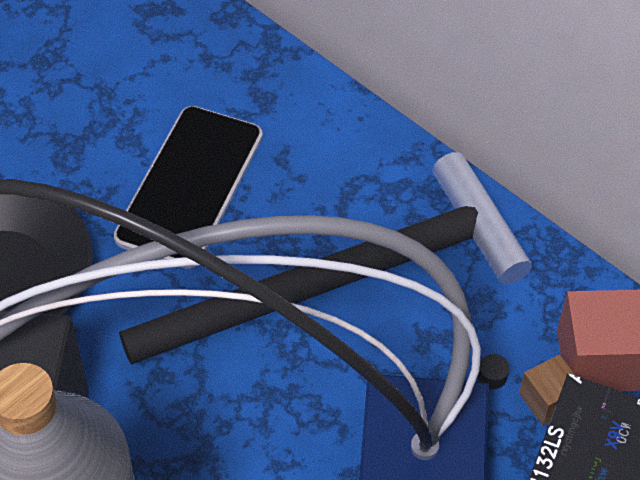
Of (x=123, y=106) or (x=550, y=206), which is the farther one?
(x=550, y=206)

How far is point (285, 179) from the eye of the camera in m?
1.168

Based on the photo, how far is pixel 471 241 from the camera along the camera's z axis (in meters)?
1.137

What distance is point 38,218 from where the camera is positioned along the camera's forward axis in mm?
1130

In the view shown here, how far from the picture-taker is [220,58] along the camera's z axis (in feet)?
4.064

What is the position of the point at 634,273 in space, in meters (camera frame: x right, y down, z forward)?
(0.327, 0.035, 1.567)

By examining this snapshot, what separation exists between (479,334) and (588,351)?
0.312 ft

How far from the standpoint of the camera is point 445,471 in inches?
38.55

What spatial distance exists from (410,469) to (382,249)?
0.188 meters

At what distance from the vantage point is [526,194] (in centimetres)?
162.1

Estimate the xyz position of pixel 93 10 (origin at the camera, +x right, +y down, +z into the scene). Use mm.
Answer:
(-191, -193, 1267)

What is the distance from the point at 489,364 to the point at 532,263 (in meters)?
0.104

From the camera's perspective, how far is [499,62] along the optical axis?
1509 millimetres

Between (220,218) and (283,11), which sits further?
(283,11)

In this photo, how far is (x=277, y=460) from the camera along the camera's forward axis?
40.57 inches

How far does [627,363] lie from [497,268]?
12.4cm

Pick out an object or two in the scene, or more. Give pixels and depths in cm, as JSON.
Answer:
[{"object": "cap", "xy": [493, 371], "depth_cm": 105.7}, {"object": "hammer", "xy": [315, 282], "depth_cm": 108.8}]

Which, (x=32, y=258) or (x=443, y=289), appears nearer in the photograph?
(x=443, y=289)
